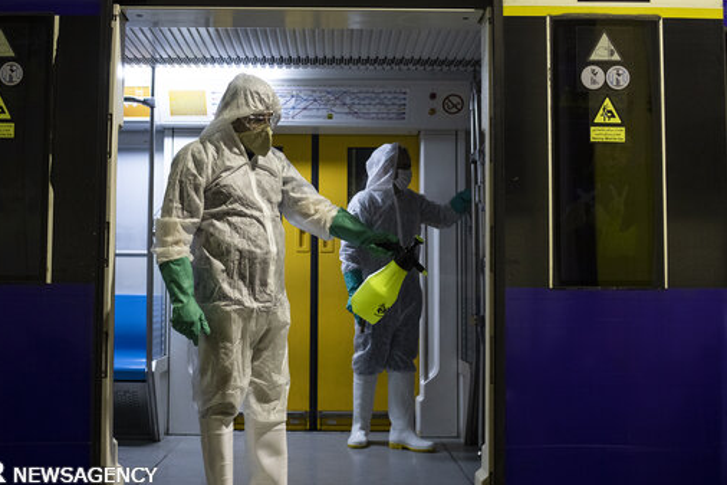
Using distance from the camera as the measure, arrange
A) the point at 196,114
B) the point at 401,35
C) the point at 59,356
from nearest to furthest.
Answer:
the point at 59,356 < the point at 401,35 < the point at 196,114

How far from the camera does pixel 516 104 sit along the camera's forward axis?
8.38ft

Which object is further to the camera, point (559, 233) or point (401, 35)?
point (401, 35)

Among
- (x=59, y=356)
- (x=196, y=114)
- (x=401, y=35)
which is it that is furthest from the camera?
(x=196, y=114)

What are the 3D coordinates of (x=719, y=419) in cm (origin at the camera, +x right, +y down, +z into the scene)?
(130, 65, 255)

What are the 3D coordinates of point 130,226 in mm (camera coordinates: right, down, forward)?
(-1558, -105, 4478)

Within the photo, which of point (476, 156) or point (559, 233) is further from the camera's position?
point (476, 156)

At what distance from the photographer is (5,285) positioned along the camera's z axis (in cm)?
243

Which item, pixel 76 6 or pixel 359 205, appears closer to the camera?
pixel 76 6

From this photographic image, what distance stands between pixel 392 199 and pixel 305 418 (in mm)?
1580

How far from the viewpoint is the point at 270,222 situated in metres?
2.85

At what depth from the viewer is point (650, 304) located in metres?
2.56

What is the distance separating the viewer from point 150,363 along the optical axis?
13.3 ft

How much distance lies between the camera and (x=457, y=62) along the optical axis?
13.8 feet

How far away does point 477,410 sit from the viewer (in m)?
4.29

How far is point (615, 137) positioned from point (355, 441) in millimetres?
2460

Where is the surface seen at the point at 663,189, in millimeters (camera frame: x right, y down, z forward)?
(1102, -196, 2562)

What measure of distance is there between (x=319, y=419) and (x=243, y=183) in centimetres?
228

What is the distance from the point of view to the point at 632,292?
8.39ft

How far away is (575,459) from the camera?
2524mm

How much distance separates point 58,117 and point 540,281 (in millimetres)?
1873

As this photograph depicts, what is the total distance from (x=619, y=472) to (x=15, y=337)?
2263 mm

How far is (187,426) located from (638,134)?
128 inches
